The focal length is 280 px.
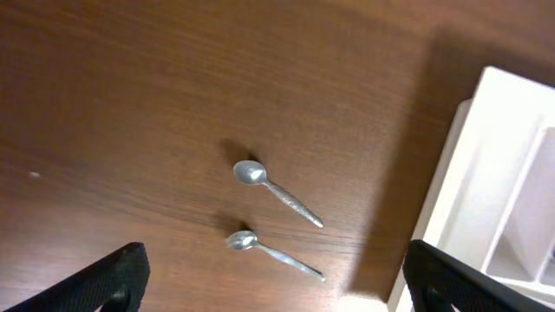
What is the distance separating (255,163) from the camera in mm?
300

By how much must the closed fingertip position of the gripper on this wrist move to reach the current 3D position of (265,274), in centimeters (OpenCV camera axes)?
(-1.5, 10.6, 23.8)

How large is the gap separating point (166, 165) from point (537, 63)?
43.9 cm

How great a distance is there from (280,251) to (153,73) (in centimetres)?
23.6

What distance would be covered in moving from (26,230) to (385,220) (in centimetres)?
39.0

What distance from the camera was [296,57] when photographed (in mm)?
288

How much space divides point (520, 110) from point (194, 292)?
0.417m

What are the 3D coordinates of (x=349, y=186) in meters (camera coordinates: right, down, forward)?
(0.082, 0.035, 0.326)

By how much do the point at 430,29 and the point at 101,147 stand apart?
0.365 metres

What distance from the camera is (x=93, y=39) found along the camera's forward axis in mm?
257

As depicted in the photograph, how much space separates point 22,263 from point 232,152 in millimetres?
244

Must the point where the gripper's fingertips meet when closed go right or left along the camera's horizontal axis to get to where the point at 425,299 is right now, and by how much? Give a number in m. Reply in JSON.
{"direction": "right", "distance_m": 0.045}

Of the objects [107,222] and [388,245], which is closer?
[107,222]

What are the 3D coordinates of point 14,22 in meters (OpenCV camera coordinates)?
(-0.232, -0.117, 0.245)

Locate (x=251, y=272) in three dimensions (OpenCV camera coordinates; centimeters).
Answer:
(-3.2, 13.6, 33.0)

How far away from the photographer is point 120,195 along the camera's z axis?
0.289 meters

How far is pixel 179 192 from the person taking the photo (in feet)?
0.976

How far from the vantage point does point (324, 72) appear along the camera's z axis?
0.967ft

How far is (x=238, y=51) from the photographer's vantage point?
0.912 ft

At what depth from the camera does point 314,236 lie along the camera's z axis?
0.333 metres

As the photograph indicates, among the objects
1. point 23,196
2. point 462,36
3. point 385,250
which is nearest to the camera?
point 23,196

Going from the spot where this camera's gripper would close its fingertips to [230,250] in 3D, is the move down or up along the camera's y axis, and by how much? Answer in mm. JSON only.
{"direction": "down", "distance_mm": 73}

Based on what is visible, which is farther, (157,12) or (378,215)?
(378,215)

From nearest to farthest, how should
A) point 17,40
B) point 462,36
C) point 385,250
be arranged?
point 17,40, point 462,36, point 385,250

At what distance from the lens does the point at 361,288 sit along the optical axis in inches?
14.12

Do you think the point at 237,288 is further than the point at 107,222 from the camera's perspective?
Yes

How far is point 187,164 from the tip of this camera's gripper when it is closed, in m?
0.220
